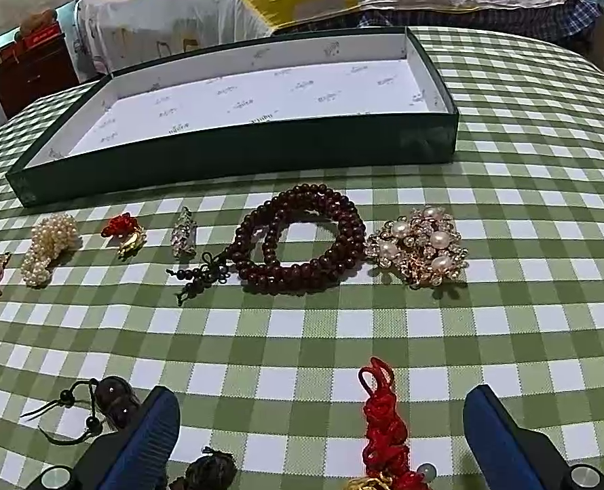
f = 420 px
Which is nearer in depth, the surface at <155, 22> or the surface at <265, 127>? surface at <265, 127>
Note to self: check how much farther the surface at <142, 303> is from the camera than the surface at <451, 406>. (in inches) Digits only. 2.3
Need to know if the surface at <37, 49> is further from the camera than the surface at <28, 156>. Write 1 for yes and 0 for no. 1
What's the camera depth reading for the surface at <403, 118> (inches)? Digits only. 8.9
